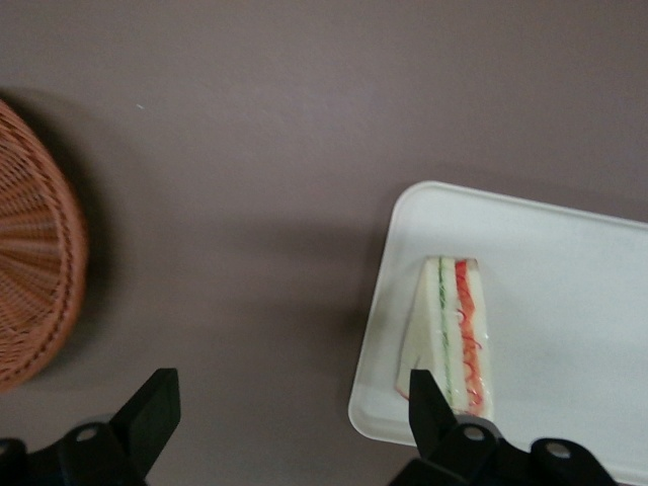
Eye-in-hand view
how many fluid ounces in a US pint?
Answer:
16 fluid ounces
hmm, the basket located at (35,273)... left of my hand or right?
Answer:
Left
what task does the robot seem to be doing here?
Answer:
probably picking up or placing a sandwich
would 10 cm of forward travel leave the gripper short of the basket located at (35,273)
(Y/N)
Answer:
Y
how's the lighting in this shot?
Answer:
dim, with soft shadows
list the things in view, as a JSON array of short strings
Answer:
["woven basket", "white tray", "sandwich wedge", "black gripper fingers", "grey-brown surface"]
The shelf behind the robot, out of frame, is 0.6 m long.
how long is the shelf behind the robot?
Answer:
0.6 m
